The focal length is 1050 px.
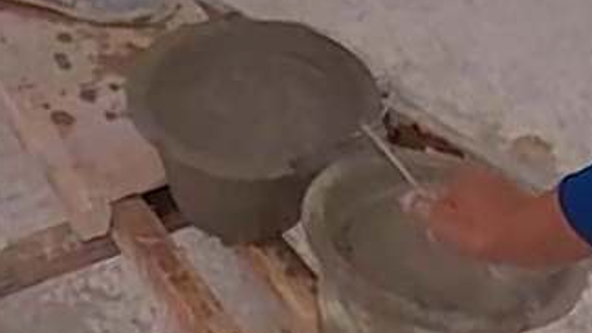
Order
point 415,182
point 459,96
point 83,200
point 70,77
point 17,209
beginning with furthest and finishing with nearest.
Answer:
point 459,96, point 17,209, point 70,77, point 83,200, point 415,182

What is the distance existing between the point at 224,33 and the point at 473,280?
0.401 metres

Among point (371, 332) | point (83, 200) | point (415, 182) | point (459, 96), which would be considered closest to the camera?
point (371, 332)

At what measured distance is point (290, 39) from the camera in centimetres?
115.1

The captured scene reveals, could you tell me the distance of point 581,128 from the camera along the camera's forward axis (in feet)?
7.048

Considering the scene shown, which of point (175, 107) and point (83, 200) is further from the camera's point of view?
point (83, 200)

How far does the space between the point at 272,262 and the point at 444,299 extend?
0.275 m

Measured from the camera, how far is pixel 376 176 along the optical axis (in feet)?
3.319

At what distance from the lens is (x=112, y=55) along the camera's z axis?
1347 mm

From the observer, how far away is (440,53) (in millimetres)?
2176

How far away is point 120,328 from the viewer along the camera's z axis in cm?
167.6

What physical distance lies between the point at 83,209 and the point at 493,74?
1233mm

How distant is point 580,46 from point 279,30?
1279mm

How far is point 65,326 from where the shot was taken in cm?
166.6

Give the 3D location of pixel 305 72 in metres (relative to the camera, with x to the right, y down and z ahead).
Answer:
(0.010, -0.101, 1.124)

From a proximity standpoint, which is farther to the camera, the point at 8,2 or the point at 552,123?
the point at 552,123

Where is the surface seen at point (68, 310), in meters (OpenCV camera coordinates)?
(-0.363, 0.230, 1.680)

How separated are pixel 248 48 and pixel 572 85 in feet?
4.086

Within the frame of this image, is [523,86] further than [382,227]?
Yes

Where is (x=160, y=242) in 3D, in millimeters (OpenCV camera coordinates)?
(-147, 83, 1144)

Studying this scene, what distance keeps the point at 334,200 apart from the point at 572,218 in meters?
0.332

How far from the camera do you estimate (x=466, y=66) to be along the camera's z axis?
2177 mm

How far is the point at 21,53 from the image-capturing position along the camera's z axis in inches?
51.45
